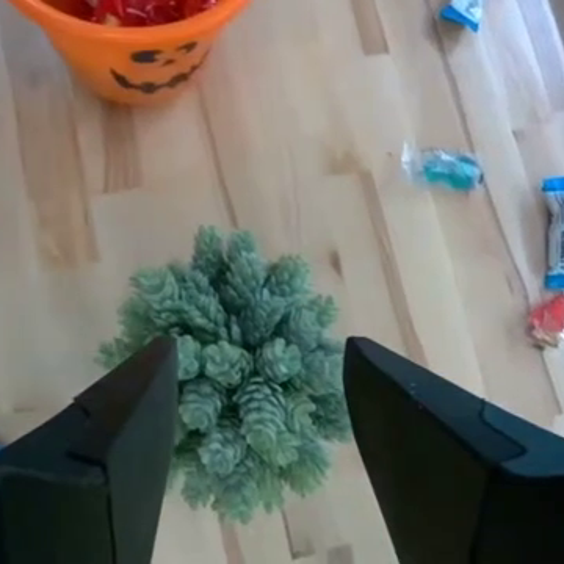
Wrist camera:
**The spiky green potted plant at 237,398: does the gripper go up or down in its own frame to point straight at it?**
down

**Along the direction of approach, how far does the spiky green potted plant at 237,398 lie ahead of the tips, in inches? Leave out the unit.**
4.2

